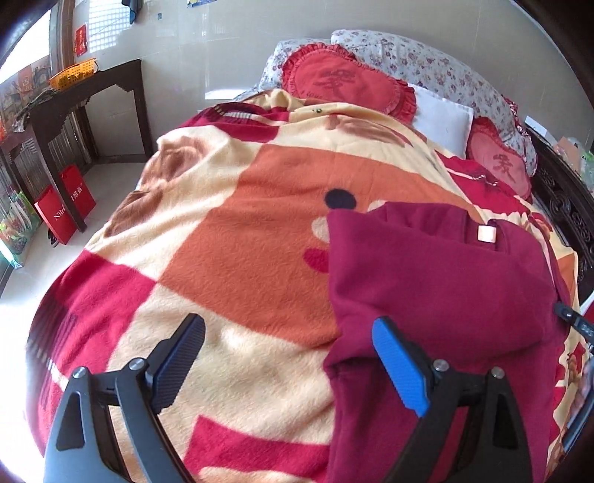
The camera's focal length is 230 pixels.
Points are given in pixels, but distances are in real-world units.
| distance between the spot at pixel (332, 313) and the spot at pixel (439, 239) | 0.133 m |
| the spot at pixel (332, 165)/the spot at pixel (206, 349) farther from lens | the spot at pixel (332, 165) |
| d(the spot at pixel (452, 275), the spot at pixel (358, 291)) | 0.103 m |
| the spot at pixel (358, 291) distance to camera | 0.170 m |
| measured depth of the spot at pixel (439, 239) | 0.194 m |
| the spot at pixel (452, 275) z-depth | 0.175 m |
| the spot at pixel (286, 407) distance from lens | 0.138 m |
